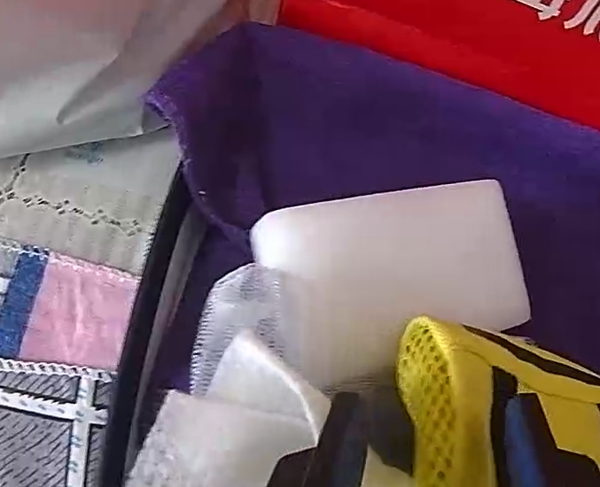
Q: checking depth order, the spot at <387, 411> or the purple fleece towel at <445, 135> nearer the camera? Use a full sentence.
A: Of the two, the spot at <387, 411> and the purple fleece towel at <445, 135>, the one nearest the camera is the spot at <387, 411>.
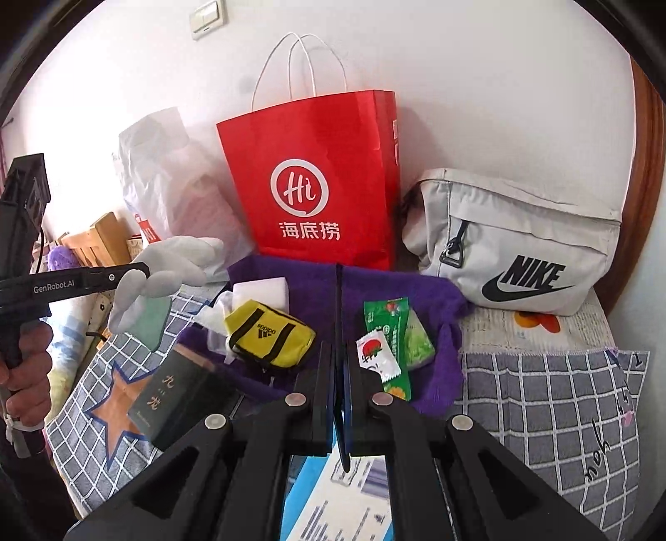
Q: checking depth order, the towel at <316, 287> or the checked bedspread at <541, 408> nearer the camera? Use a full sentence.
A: Of the two, the towel at <316, 287> and the checked bedspread at <541, 408>, the one nearest the camera is the checked bedspread.
